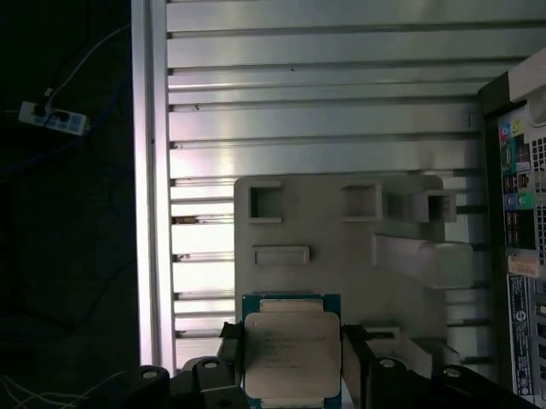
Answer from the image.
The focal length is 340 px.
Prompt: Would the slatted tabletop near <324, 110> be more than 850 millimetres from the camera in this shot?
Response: no

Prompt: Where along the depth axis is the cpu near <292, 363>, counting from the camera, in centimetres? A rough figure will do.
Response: It's about 14 centimetres away.

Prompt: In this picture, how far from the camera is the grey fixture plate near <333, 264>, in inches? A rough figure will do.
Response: 14 inches from the camera.

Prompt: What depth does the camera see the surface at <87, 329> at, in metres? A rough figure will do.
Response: I'd estimate 1.16 metres.

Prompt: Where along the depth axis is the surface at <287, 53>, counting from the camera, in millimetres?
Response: That's 359 millimetres.

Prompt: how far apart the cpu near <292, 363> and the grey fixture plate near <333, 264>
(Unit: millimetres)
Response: Close to 209 millimetres.

